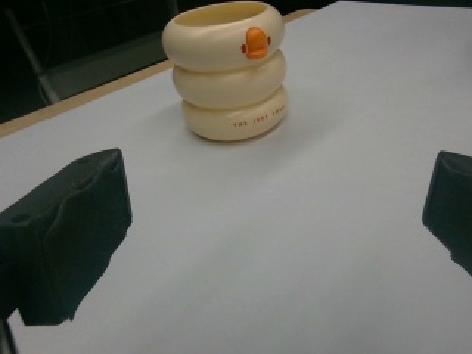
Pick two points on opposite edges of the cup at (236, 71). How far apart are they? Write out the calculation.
True size ~ 9.5 cm
Opposite edges: (172, 74), (285, 69)
Size in the image = sqrt((285 - 172)**2 + (74 - 69)**2) = 113 px
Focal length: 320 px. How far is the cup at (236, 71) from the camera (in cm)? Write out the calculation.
Depth = focal length * true size / size in the image = 320 * 9.5 / 113 = 26.9 cm
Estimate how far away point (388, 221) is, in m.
0.200
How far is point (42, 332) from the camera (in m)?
0.166
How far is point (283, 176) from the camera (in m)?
0.246
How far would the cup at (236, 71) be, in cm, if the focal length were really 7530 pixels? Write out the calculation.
Depth = focal length * true size / size in the image = 7530 * 9.5 / 113 = 633.1 cm
